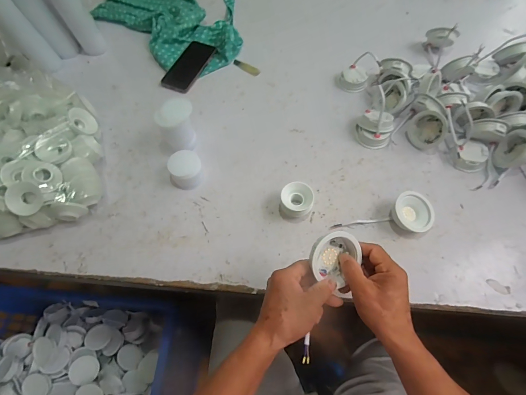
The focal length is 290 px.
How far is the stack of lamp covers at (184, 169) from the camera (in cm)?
57.0
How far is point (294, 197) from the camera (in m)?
0.492
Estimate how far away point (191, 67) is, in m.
0.725
